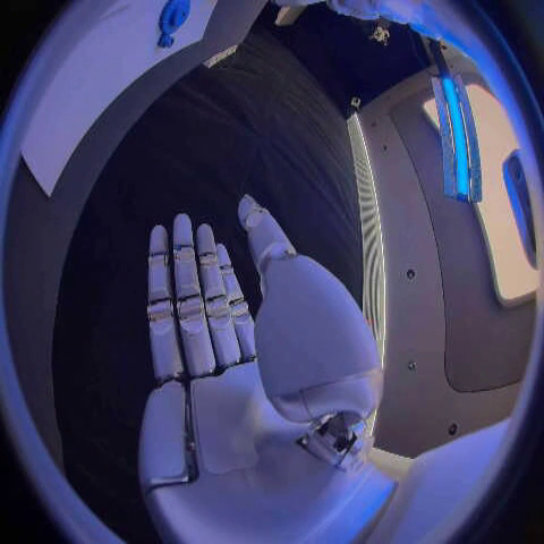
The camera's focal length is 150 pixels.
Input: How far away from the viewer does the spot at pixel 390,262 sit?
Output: 52.7 in
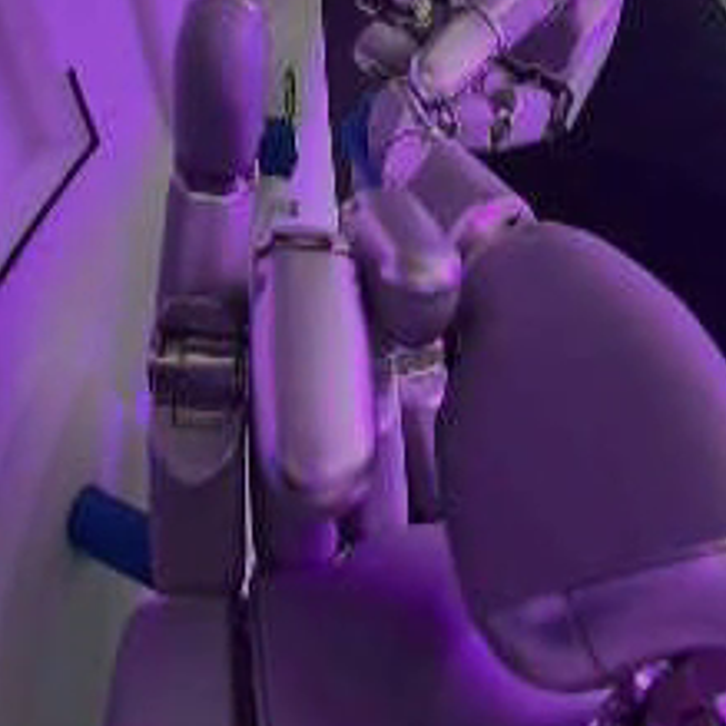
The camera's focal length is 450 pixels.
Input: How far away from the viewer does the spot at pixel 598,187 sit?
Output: 41.9 in
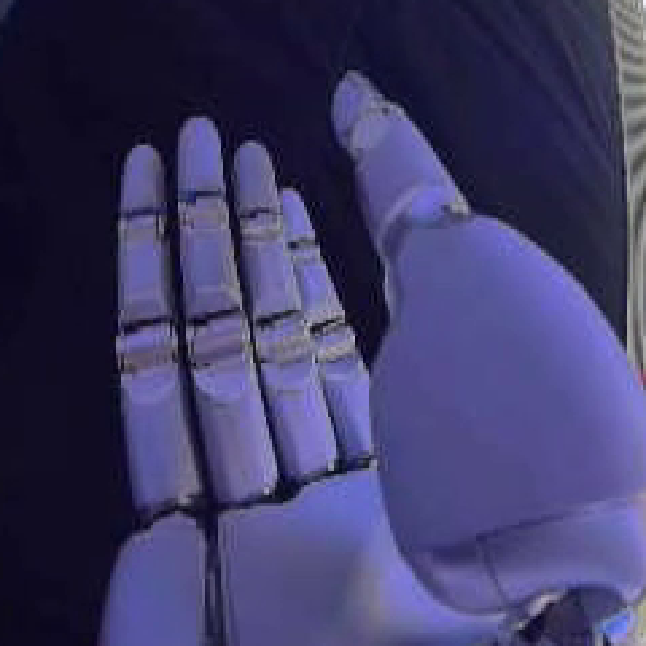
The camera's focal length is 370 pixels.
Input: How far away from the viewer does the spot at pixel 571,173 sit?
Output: 40.7 in
